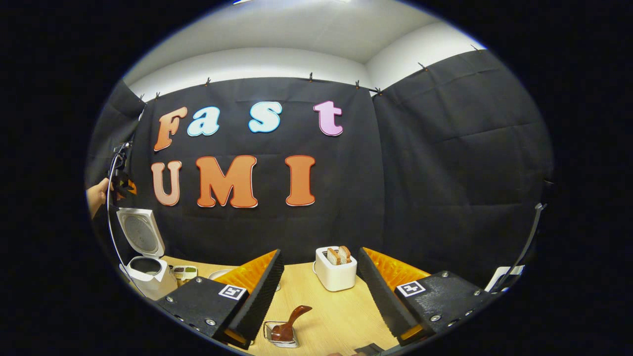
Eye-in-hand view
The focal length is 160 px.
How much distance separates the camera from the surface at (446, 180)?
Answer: 59.5 centimeters
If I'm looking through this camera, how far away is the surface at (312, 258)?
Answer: 87.2 centimeters
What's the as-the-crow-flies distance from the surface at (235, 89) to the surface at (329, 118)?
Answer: 68.8 centimeters
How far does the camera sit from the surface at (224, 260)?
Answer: 72.3 centimeters
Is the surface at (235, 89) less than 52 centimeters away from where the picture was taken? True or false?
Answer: false
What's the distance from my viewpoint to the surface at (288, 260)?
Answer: 83.1 centimeters
